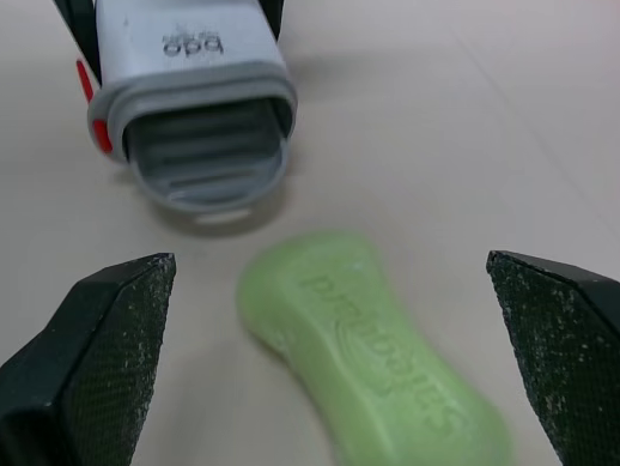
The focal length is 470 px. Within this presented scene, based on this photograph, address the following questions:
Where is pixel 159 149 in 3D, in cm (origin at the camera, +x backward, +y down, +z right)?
(-15.3, -2.8, -5.0)

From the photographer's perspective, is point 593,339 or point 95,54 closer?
point 593,339

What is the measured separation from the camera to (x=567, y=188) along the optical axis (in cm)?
18.8

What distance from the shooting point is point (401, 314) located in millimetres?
129

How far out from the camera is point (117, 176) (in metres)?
0.162

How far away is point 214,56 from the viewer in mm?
140

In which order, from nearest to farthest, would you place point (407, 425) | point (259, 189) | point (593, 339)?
1. point (593, 339)
2. point (407, 425)
3. point (259, 189)

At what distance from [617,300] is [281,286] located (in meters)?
0.078

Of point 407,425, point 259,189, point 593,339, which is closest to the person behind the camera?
point 593,339

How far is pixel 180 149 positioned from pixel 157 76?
0.028m

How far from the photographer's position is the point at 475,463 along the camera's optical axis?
0.108 m

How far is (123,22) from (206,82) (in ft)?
0.123

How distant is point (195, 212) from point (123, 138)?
3.3 cm

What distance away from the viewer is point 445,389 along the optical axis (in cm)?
11.6

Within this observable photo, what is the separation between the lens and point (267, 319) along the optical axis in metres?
0.130

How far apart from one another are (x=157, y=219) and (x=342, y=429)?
8.9 cm

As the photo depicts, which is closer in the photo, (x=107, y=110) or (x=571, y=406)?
(x=571, y=406)

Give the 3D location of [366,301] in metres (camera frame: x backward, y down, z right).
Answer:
(-0.128, 0.019, 0.015)

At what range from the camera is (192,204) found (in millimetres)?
147

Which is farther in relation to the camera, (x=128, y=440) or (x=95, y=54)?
(x=95, y=54)

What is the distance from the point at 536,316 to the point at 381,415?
0.148 ft

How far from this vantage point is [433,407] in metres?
0.113

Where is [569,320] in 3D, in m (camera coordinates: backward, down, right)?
(-0.075, 0.014, 0.041)
